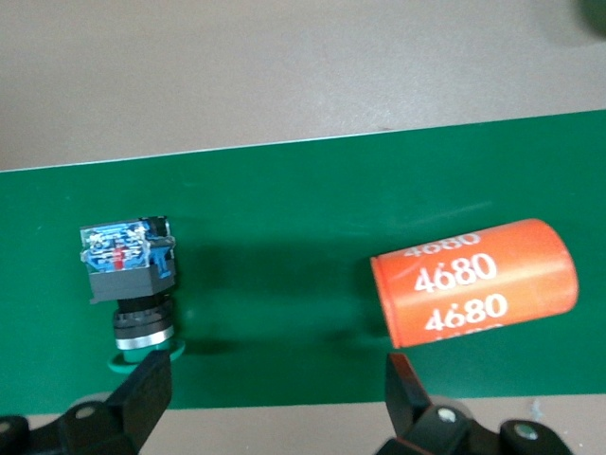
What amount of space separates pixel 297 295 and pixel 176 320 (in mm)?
71

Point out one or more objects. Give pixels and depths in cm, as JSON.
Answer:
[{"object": "green-capped button", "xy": [129, 279], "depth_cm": 18.2}]

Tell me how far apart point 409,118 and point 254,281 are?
0.508 feet

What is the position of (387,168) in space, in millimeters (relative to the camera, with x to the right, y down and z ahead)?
(43, -31, 189)

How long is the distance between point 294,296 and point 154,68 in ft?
0.64

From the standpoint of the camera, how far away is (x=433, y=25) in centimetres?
24.6

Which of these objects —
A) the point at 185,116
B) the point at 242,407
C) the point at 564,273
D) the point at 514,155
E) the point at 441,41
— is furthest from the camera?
the point at 185,116

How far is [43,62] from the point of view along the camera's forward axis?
271 millimetres

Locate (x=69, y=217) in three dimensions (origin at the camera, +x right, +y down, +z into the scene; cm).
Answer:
(-13.2, -0.6, 20.3)

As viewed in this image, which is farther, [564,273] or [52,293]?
[52,293]

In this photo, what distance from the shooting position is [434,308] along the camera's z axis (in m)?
0.15

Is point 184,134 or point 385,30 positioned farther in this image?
point 184,134

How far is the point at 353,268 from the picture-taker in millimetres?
197

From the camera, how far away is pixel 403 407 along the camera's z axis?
0.12 meters

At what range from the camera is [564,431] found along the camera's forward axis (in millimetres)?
274

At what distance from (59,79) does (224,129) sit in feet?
0.43

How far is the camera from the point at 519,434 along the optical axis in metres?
0.09

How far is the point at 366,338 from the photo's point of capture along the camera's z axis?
20.1 cm
